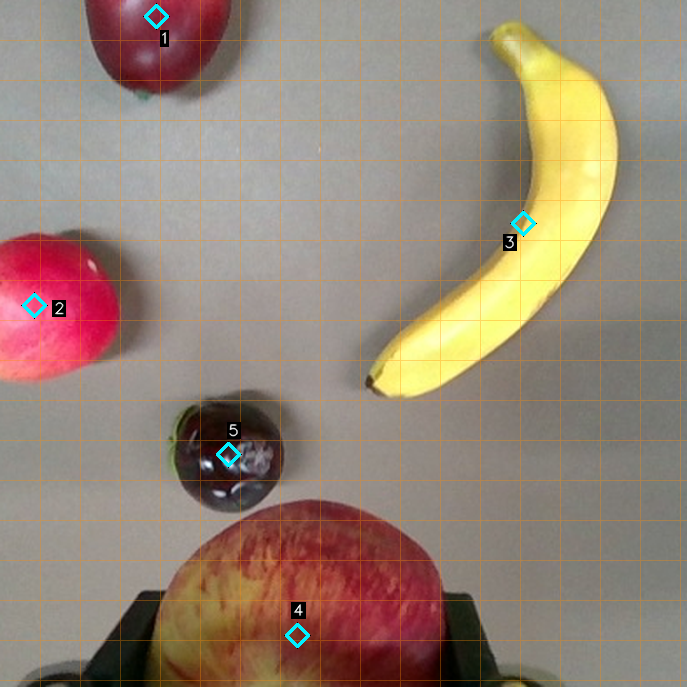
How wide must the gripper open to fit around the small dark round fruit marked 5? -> about 0.058 m
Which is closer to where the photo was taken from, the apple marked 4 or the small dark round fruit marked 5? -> the apple
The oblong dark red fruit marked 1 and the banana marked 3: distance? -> about 0.190 m
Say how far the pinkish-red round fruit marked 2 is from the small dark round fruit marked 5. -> about 0.120 m
